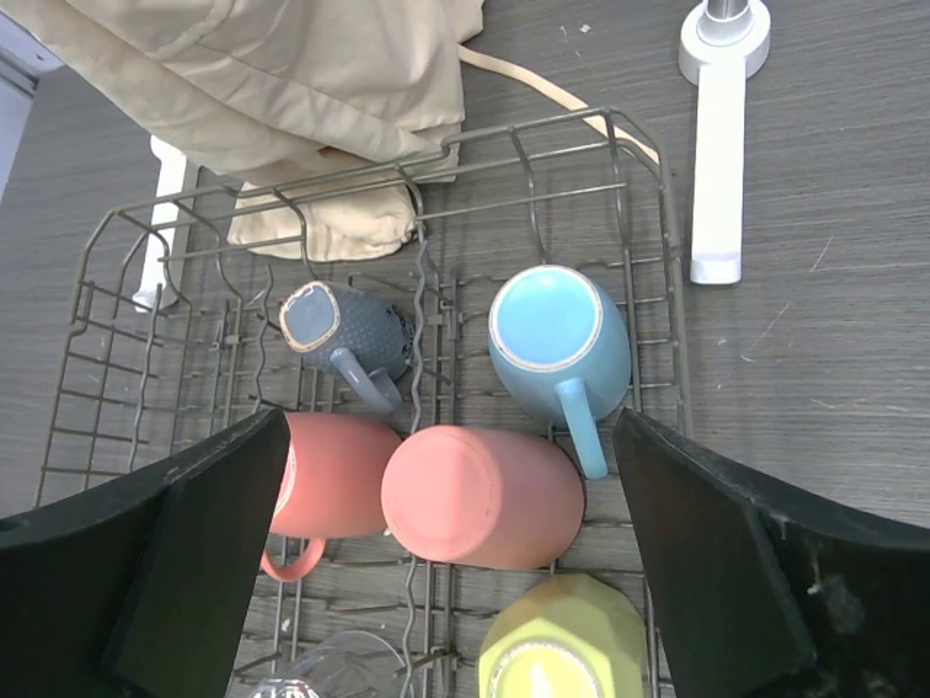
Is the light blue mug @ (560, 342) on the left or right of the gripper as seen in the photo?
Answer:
The light blue mug @ (560, 342)? right.
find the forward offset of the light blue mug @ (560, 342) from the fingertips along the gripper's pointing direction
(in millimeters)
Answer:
About 103 mm.
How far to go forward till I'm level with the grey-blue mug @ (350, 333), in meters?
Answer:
Close to 0.159 m.
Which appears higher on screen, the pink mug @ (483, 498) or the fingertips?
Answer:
The fingertips are higher in the photo.
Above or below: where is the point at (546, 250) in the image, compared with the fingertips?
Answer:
In the image, the point at (546, 250) is above the fingertips.
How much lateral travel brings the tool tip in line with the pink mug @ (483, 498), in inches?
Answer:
That's 0.5 in right.
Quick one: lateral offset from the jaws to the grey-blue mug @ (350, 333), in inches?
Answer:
2.5 in left or so.
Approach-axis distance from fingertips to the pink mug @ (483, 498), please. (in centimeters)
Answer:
Still 2.9 cm.
